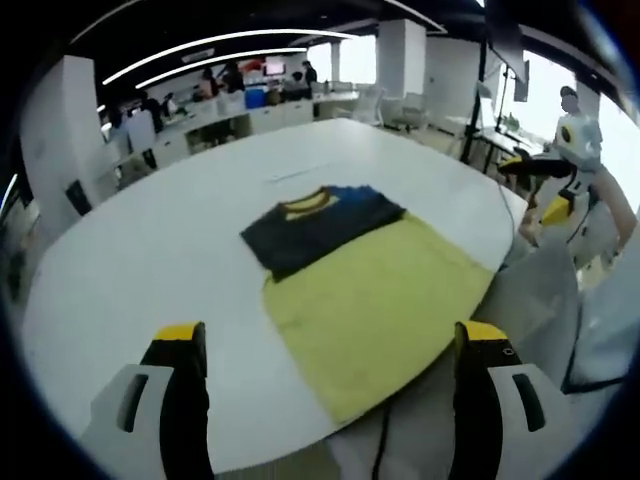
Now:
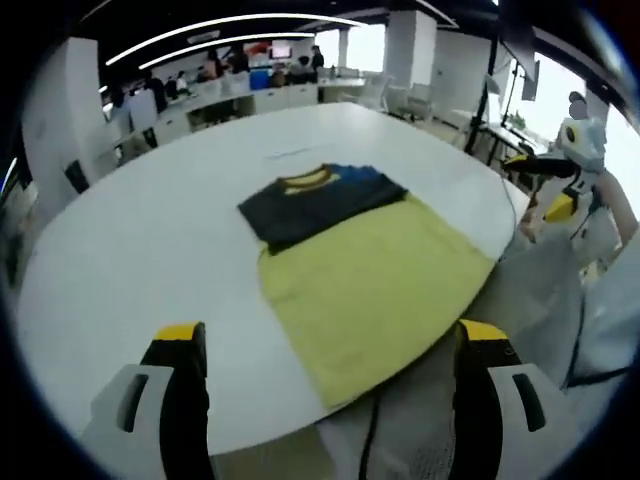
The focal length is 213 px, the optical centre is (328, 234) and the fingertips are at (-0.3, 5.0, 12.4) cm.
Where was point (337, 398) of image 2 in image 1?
[345, 414]
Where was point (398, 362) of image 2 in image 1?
[401, 379]
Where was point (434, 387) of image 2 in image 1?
[439, 398]
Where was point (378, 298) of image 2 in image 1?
[379, 319]
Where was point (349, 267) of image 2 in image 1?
[351, 291]
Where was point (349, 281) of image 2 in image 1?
[351, 304]
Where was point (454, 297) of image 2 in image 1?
[454, 312]
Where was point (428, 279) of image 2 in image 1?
[428, 297]
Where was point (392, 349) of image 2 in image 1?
[395, 366]
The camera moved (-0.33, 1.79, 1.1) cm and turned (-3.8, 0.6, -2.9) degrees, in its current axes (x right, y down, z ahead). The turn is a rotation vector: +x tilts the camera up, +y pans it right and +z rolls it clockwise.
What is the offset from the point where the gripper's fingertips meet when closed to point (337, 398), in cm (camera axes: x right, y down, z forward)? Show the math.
Match in image 1: (345, 414)
Lens distortion: too large to triangulate
Estimated depth ~ 18.2 cm
Right of the camera ~ 1.0 cm
Down from the camera ~ 18.0 cm
From the fingertips = (right, down, depth) - fingertips = (1.0, 18.0, 18.2) - (-0.3, 5.0, 12.4) = (1.3, 13.0, 5.8) cm
Between the fingers? no
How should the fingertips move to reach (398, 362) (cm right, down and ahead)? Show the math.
Match in image 1: (401, 379)
Lens distortion: too large to triangulate
Estimated depth ~ 21.1 cm
Right of the camera ~ 8.3 cm
Down from the camera ~ 15.3 cm
From the fingertips = (right, down, depth) - fingertips = (8.3, 15.3, 21.1) - (-0.3, 5.0, 12.4) = (8.6, 10.3, 8.7) cm
Between the fingers? no
